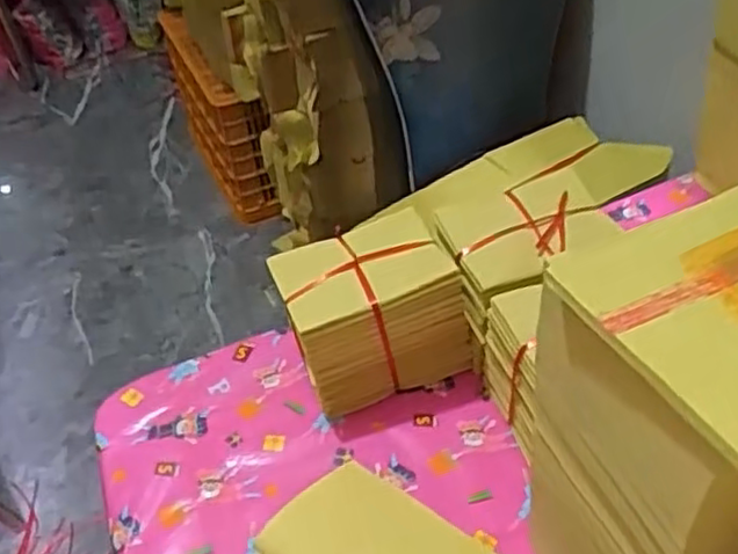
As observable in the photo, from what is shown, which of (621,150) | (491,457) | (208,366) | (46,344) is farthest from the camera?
(46,344)

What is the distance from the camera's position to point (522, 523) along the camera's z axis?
2.212 ft

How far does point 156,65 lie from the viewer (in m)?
2.63

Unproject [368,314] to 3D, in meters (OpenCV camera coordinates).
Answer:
(-0.001, 0.034, 0.705)

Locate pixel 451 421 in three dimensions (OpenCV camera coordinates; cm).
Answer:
(8.2, 14.3, 76.8)

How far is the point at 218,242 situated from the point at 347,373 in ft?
4.56

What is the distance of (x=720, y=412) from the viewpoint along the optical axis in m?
0.36

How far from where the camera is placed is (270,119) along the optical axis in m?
1.77

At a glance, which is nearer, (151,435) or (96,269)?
(151,435)

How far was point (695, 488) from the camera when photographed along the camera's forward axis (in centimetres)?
38.2

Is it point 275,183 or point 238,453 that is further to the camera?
point 275,183

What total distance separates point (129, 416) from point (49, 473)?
100.3cm

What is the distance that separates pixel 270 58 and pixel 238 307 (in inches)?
24.28

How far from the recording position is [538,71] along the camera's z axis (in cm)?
148.4

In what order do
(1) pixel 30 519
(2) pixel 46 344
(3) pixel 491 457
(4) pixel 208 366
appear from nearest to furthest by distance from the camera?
(3) pixel 491 457 < (4) pixel 208 366 < (1) pixel 30 519 < (2) pixel 46 344

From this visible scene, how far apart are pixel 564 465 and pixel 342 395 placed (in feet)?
0.87

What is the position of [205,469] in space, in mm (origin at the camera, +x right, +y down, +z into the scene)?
(-158, 187, 750)

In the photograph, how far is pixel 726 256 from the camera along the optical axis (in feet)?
1.43

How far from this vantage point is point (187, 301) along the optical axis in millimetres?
1899

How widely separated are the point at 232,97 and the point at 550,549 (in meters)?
1.54

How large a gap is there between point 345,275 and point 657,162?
723mm

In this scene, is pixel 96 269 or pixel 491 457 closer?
pixel 491 457

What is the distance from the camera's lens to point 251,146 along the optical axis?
1.99 metres
